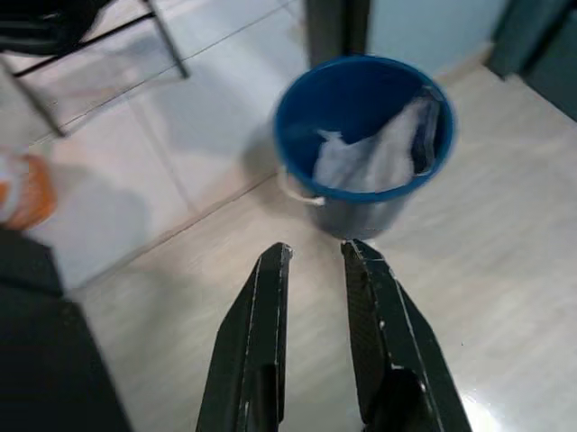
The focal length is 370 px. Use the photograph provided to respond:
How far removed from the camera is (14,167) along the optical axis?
848 mm

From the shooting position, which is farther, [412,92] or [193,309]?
[193,309]

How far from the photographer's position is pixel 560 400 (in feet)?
2.19

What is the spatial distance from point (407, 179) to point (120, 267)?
2.222 feet

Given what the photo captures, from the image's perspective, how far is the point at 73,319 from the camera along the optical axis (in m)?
0.80

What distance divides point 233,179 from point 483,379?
2.260 ft

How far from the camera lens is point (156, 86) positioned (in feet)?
3.59

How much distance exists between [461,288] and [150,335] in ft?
2.23

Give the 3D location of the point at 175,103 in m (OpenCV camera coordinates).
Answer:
(-0.336, -0.320, 1.057)

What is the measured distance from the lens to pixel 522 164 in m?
0.85

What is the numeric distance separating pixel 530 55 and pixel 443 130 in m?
0.51

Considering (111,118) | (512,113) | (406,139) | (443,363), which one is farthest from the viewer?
(111,118)

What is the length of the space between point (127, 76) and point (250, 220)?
64.9 centimetres

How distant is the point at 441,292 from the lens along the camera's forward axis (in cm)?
76.9

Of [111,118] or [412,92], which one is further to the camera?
[111,118]

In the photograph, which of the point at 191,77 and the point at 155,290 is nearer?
the point at 155,290

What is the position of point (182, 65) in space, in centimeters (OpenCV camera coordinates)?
(-32.1, -44.1, 107.8)

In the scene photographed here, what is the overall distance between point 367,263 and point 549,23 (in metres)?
1.00

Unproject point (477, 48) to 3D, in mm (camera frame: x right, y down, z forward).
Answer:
(467, -420, 919)

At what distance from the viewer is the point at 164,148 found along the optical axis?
992 millimetres

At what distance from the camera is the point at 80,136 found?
1046mm

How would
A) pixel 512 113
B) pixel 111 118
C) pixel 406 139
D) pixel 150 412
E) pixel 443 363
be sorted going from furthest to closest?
pixel 111 118 → pixel 512 113 → pixel 150 412 → pixel 406 139 → pixel 443 363

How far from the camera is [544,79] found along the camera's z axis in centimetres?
88.6
